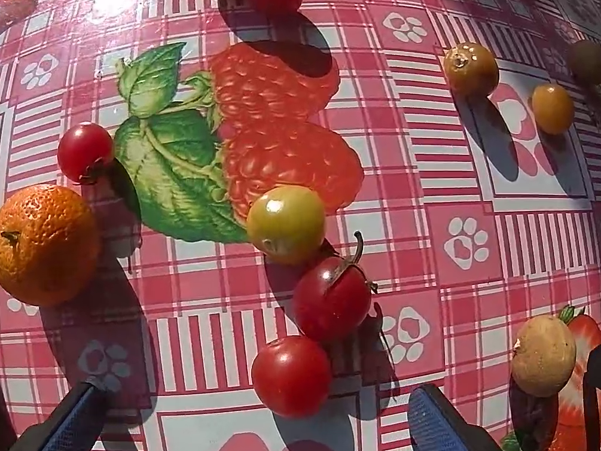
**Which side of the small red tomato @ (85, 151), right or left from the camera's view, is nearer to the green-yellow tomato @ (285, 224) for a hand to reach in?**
right

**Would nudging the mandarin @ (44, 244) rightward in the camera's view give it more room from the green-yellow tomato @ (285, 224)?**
no

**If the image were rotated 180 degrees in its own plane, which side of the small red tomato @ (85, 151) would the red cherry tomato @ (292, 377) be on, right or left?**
left

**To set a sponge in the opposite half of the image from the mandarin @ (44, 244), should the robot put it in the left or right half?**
right

